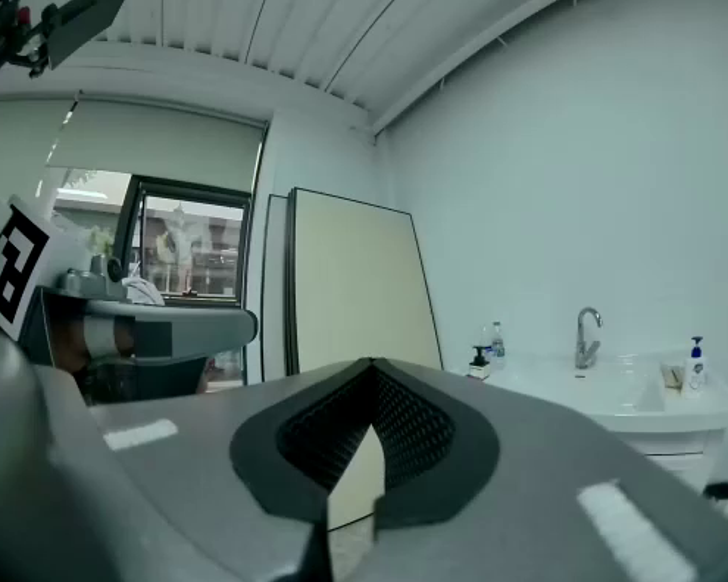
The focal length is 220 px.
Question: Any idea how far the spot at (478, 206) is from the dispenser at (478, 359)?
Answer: Approx. 0.885 meters.

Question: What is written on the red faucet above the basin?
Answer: The faucet is silver, not red, and no writing is visible on it.

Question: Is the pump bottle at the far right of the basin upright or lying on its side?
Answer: Upright.

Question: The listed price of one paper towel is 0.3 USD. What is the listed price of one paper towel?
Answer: 0.3 USD.

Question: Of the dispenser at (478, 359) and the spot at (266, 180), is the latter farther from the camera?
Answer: Yes.

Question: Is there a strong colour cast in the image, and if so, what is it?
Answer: Yes, a cool greenish-blue tint.

